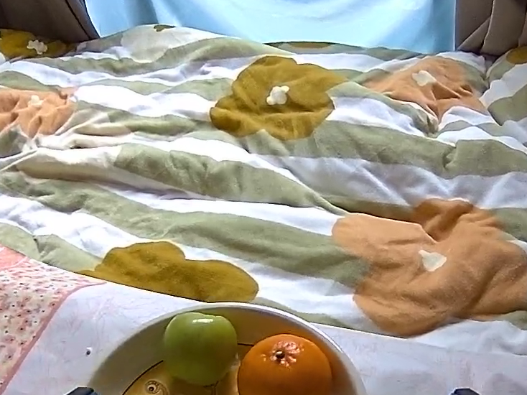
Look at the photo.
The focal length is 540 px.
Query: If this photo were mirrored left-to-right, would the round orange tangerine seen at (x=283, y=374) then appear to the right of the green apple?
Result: no
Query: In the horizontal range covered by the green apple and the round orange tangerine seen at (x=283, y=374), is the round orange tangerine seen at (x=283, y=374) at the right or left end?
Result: right
